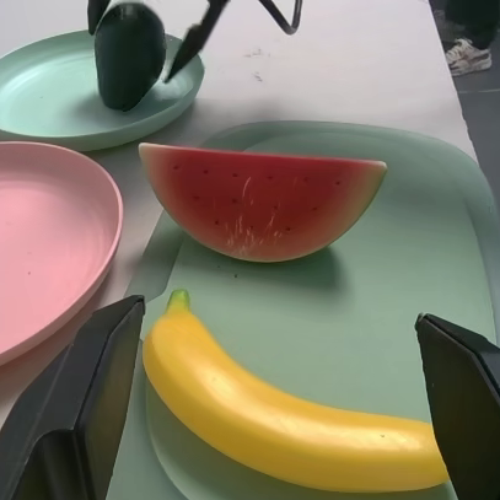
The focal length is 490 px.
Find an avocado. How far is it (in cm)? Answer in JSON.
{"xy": [130, 46], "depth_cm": 37.5}
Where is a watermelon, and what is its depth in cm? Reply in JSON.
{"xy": [258, 208], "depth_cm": 27.0}
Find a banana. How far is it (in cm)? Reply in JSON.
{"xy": [305, 442], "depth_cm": 19.7}
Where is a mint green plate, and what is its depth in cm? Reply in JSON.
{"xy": [37, 95], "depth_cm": 44.1}
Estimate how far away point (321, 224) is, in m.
0.271
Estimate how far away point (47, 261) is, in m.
0.302
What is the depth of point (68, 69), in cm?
47.1
